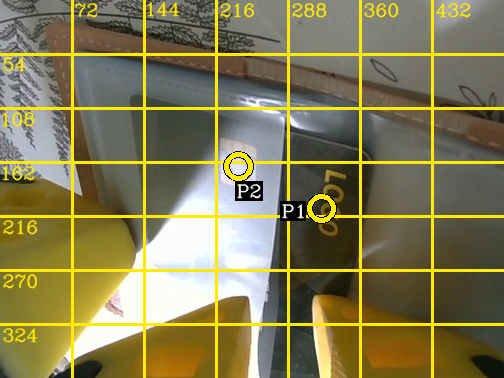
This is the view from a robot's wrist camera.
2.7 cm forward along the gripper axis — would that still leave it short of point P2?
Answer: No.
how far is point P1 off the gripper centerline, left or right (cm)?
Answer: About 0.7 cm to the right, I think.
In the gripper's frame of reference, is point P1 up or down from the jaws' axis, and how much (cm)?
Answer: Moving 2.8 cm up aligns it.
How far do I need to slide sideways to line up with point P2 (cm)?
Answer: I'd say 1.0 cm to the left.
